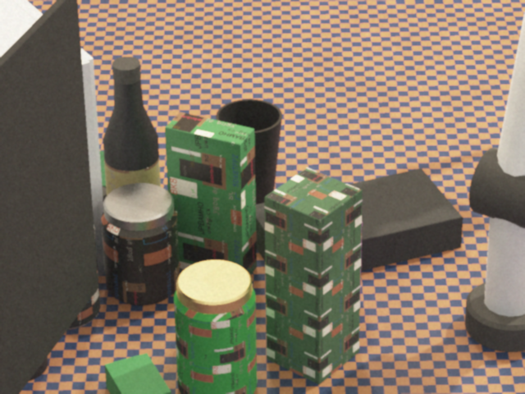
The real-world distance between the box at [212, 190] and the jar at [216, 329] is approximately 0.23 meters.
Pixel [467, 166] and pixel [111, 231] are 0.49 meters apart.
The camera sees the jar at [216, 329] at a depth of 1.84 meters.
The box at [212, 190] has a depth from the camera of 2.03 meters.
